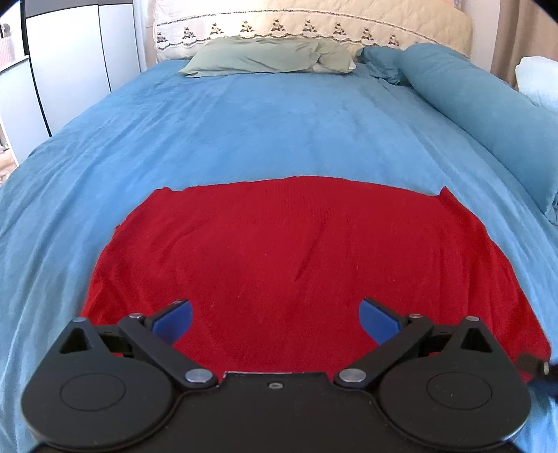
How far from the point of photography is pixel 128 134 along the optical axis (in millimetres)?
433

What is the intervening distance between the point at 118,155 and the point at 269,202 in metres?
0.30

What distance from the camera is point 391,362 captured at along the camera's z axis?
64 mm

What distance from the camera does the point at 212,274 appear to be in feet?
0.70

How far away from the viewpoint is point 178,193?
29.6cm

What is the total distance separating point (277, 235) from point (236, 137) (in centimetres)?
24.0

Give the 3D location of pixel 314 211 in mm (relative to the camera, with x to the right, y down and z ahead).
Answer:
(41, -29, 268)

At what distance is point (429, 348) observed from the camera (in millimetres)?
81

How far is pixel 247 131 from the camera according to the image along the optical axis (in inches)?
16.69

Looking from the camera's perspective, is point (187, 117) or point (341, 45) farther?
point (341, 45)

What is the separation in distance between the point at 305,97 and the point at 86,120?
589 millimetres

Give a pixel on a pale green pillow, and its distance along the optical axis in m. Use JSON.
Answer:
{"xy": [264, 59], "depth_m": 0.775}

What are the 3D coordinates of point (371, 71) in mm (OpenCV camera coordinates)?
(404, -709, 869)

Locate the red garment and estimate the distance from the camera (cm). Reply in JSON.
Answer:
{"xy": [279, 251], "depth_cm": 23.4}

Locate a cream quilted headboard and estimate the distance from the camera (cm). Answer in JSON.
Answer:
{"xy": [314, 24], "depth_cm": 92.3}

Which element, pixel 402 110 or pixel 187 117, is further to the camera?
pixel 402 110

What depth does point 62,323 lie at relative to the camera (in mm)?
176

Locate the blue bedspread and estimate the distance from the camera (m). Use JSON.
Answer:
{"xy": [243, 122], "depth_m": 0.452}

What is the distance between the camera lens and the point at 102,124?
478 millimetres

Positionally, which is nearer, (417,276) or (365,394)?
(365,394)

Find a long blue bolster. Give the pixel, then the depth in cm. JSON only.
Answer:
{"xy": [481, 115], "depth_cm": 41.8}

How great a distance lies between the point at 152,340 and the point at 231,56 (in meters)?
1.00
